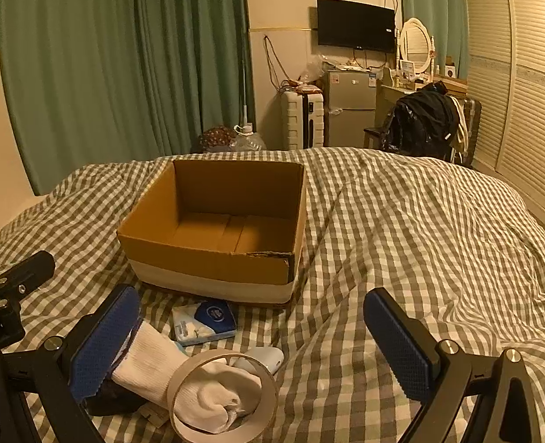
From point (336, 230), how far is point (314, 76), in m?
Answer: roughly 2.1 m
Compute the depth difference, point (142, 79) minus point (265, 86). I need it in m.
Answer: roughly -0.7 m
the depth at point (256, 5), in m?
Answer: roughly 1.7 m
